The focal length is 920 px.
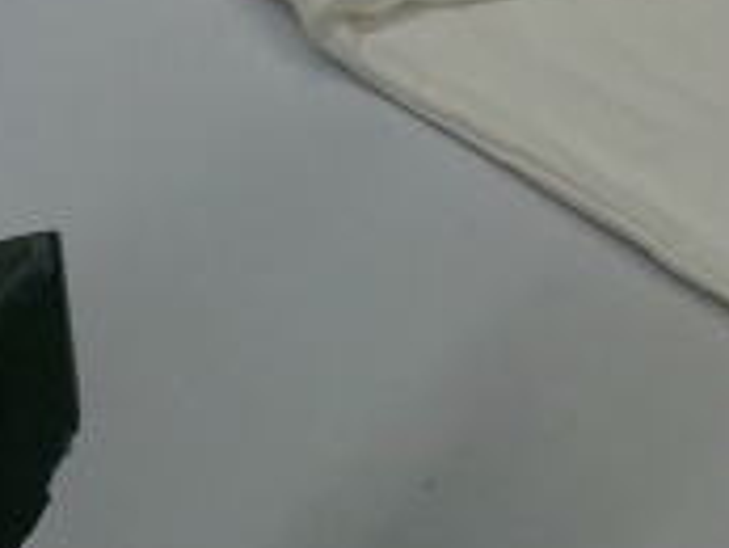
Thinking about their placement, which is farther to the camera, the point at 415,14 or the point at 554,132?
the point at 415,14

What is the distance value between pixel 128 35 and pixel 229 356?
0.330 feet

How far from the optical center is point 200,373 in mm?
185

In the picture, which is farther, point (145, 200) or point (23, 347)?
point (145, 200)

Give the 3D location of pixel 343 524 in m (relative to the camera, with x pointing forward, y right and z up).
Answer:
(0.168, -0.004, -0.045)

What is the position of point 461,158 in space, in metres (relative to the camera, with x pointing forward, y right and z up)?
(0.216, 0.023, 0.028)

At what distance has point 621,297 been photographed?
7.66 inches

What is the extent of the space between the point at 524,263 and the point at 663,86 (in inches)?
2.56

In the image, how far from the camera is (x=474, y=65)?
0.228 meters

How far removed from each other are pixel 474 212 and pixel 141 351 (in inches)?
3.08

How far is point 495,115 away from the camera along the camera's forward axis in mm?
218

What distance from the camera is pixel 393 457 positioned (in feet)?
0.576

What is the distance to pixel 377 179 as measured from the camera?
0.212 metres

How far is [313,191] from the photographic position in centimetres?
21.0

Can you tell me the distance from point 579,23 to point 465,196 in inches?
2.58

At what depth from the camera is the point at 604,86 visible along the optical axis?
22.4 cm

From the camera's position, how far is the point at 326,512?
0.556 feet

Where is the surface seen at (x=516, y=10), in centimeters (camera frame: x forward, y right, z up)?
(24.0, 4.1, 7.1)

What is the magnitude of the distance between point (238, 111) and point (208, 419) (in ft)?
0.265

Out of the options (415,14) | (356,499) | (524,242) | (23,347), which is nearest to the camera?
(23,347)

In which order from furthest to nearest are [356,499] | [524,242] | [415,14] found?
1. [415,14]
2. [524,242]
3. [356,499]

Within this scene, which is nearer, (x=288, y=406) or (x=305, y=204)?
(x=288, y=406)

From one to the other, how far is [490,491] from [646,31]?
132 mm
